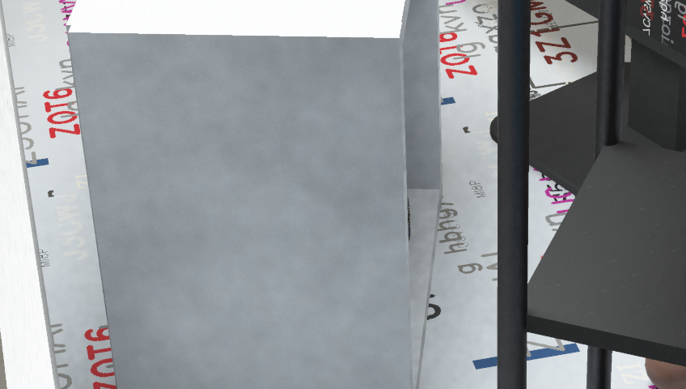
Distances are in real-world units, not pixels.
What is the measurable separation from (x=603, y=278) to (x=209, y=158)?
0.262 meters

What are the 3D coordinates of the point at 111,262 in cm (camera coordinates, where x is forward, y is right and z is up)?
(127.1, -14.7, -4.3)

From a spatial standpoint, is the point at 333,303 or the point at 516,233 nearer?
the point at 516,233

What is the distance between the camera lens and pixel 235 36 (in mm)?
1166

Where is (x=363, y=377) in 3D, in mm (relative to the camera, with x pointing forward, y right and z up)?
(1302, 13, -119)

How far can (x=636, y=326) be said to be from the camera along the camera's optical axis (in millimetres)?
1063

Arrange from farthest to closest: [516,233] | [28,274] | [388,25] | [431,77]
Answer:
[431,77]
[388,25]
[516,233]
[28,274]

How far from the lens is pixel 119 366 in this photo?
1.320m

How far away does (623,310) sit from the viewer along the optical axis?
107.4 cm

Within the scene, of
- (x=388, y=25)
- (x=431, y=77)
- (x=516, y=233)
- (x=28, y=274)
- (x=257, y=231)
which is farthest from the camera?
(x=431, y=77)

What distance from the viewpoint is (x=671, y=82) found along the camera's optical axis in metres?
1.563

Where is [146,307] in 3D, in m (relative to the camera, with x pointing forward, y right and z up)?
(1.289, -0.126, -0.073)

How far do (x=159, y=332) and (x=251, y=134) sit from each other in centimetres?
17.0

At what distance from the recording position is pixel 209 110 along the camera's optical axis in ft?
3.929

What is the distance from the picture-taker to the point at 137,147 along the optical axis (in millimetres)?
1219

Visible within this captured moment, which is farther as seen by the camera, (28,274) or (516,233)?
(516,233)

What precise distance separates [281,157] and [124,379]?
8.40 inches

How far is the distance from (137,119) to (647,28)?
500 mm

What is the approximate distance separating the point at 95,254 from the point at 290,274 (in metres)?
0.313

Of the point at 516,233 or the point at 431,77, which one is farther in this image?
the point at 431,77

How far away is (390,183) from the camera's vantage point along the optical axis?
3.981 ft

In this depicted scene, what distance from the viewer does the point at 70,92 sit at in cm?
173.0

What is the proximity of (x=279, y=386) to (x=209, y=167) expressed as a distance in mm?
175
